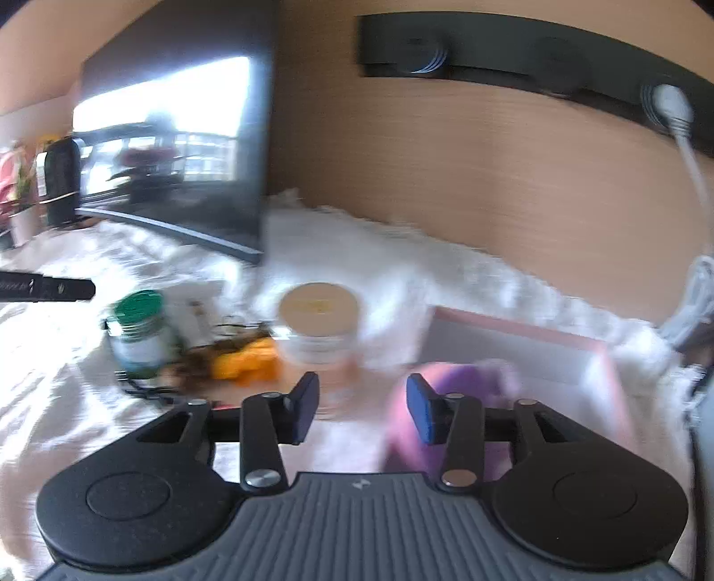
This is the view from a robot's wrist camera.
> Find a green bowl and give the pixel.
Green bowl not visible
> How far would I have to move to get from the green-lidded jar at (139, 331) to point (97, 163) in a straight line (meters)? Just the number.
0.547
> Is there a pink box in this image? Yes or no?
Yes
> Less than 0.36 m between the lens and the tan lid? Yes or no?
Yes
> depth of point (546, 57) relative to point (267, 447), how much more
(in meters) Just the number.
0.146
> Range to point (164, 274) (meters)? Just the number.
0.431
